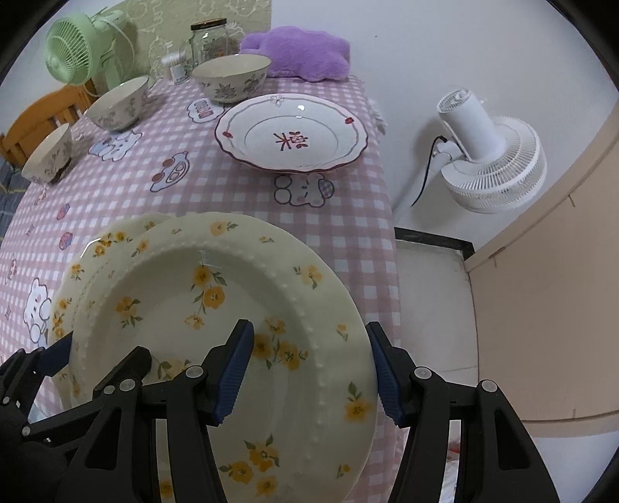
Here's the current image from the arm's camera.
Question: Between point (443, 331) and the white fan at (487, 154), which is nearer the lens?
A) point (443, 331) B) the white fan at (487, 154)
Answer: B)

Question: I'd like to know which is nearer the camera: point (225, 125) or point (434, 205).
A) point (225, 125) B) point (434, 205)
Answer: A)

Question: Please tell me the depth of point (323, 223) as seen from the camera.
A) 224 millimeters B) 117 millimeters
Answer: A)

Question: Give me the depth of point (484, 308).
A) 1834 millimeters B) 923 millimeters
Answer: B)

